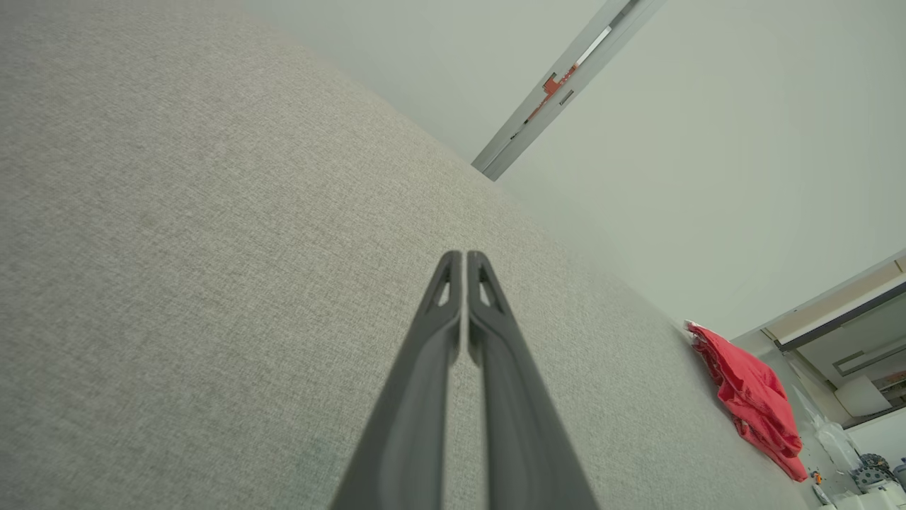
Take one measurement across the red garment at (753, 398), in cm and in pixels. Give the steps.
Physical size ≈ 24.4 cm
Endpoints: (719, 335), (800, 481)
Size in the image = sqrt((800 - 719)^2 + (481 - 335)^2) = 167 px
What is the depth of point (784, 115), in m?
0.67
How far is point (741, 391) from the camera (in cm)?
43.4
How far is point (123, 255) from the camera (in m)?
0.16
